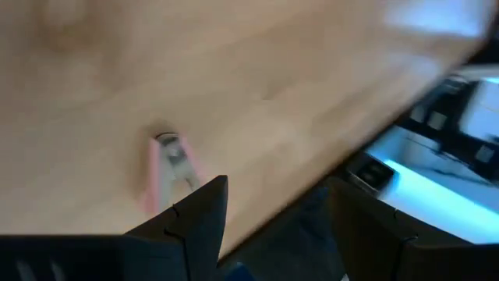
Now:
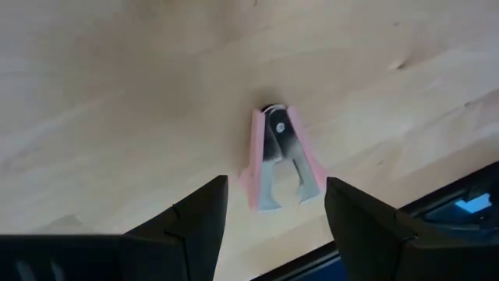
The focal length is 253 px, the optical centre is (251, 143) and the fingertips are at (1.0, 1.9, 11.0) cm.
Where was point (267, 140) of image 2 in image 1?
[162, 162]
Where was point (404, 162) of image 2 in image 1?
[282, 166]
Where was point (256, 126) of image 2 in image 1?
[152, 150]
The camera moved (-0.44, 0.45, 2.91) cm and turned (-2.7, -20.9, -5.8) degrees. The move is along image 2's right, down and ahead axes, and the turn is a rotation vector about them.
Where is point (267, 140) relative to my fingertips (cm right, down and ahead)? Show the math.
Match in image 1: (162, 162)
Lens distortion: small
With the camera's turn undone = (162, 162) rotated by (2.7, 20.9, 5.8) degrees = (257, 145)
Parallax in x = 257 - 267 = -10 px
Pixels from centre = 257 - 251 = 6 px
Depth = (focal length * move right - pixels from centre * move ahead) / parallax = (253 * (-0.44) - 6 * 2.91) / (-10) = (-111.32 - 17.46) / (-10) = -128.78 / (-10) = 12.9 cm
Right of the camera = (x - centre x) * depth / focal length = (267 - 251) * 12.9 / 253 = 0.8 cm
Down from the camera = (y - centre y) * depth / focal length = (140 - 143) * 12.9 / 253 = -0.2 cm
From the fingertips = (right, down, depth) - fingertips = (0.8, -0.2, 12.9) - (1.0, 1.9, 11.0) = (-0.2, -2.1, 1.9) cm
Between the fingers? no
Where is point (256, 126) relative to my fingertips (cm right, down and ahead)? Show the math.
Match in image 1: (152, 150)
Lens distortion: small
With the camera's turn undone = (152, 150) rotated by (2.7, 20.9, 5.8) degrees = (249, 133)
Parallax in x = 249 - 256 = -7 px, too small to triangulate
Estimated depth ~ 12.3 cm
Right of the camera = (x - centre x) * depth / focal length = (256 - 251) * 12.3 / 253 = 0.2 cm
Down from the camera = (y - centre y) * depth / focal length = (126 - 143) * 12.3 / 253 = -0.8 cm
From the fingertips = (right, down, depth) - fingertips = (0.2, -0.8, 12.3) - (1.0, 1.9, 11.0) = (-0.8, -2.7, 1.3) cm
Between the fingers? no
